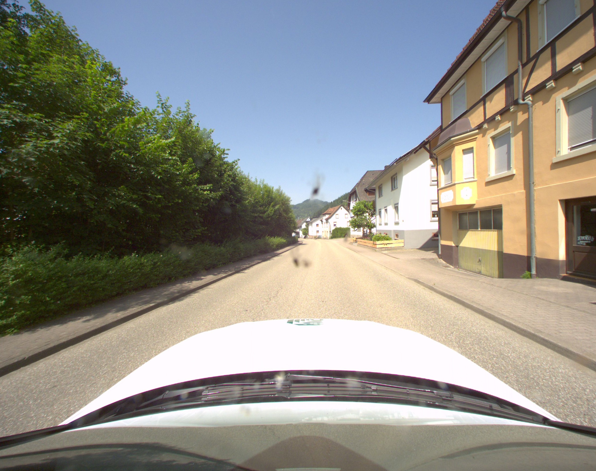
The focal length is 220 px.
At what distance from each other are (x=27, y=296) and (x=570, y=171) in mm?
12874

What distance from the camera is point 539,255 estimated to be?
6953mm

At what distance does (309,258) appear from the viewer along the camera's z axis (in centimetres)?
1555

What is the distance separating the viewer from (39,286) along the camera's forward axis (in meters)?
4.37

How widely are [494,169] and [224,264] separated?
44.5 feet

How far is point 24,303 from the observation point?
408cm

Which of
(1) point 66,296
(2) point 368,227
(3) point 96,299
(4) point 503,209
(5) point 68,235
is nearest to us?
(1) point 66,296

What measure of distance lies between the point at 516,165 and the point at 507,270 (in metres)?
3.69

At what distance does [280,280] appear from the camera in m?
7.96

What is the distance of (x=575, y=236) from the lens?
6.36m

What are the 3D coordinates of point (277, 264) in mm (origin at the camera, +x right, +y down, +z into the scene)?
(-1460, 1769, 13031)

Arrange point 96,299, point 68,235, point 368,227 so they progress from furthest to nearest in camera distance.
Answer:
point 368,227, point 68,235, point 96,299

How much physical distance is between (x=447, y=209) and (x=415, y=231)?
6962mm

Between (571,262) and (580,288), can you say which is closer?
(580,288)

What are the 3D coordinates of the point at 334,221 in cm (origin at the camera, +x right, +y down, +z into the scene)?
(1148, -444, 7867)

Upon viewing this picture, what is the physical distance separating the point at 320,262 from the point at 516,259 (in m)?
8.22

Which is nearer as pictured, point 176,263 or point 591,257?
point 591,257

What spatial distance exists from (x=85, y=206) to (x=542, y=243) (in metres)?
14.0

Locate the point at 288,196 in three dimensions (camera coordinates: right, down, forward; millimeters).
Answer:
(-2204, -5829, 35377)

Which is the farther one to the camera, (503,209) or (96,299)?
(503,209)

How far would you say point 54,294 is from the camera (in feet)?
14.9

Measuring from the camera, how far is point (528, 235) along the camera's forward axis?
23.8ft

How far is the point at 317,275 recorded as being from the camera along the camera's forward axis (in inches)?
341
